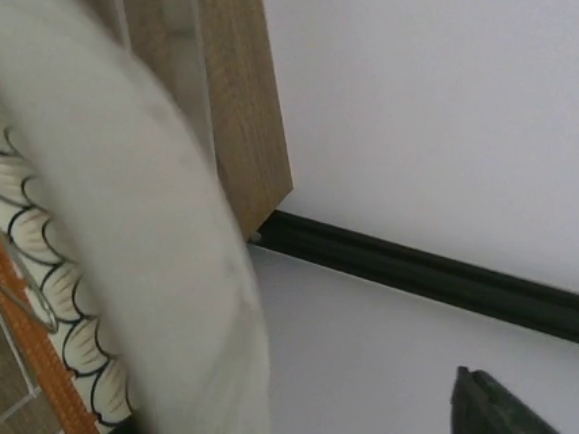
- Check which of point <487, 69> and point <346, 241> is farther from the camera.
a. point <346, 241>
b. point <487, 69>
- a
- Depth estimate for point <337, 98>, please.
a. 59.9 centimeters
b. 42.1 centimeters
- b
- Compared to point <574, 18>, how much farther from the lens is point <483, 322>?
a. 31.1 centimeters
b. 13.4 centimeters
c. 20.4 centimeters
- b
